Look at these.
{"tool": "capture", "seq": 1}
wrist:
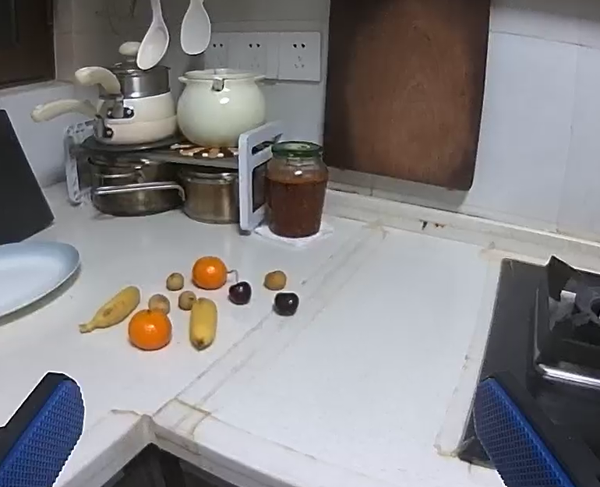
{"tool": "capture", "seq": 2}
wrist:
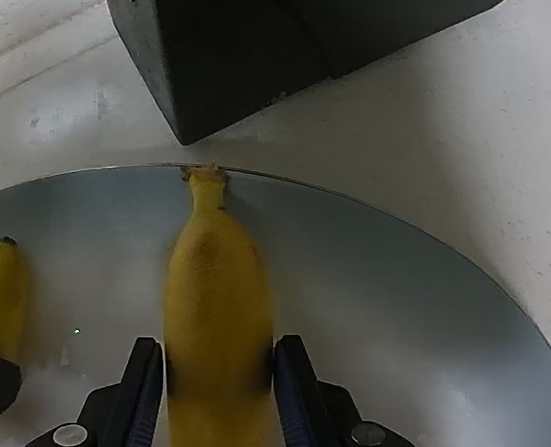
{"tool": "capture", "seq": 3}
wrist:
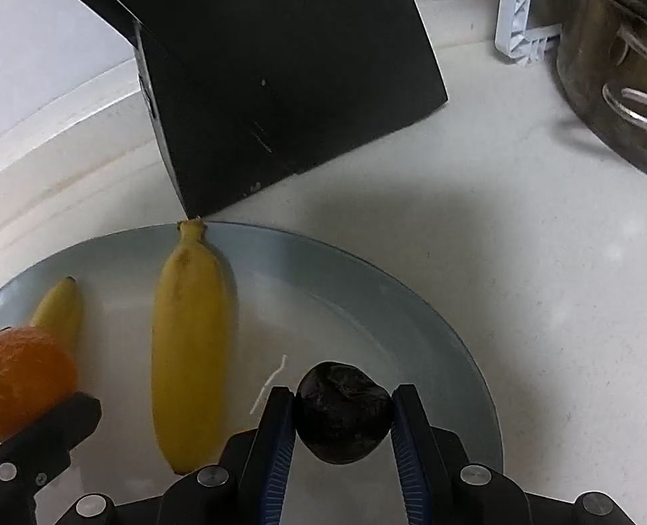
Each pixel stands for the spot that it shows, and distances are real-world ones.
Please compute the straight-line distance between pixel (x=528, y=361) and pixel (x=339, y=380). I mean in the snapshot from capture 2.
Approximately 6.0 cm.

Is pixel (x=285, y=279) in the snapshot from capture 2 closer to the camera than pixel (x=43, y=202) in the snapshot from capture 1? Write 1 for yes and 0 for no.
1

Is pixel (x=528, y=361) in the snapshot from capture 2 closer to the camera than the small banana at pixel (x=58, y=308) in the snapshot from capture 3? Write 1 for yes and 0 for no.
1

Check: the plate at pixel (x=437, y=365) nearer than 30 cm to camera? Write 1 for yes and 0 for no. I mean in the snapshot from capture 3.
1

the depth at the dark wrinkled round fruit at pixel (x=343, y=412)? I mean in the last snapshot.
Approximately 10.5 cm.

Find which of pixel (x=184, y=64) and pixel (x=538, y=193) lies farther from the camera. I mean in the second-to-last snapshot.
Pixel (x=538, y=193).

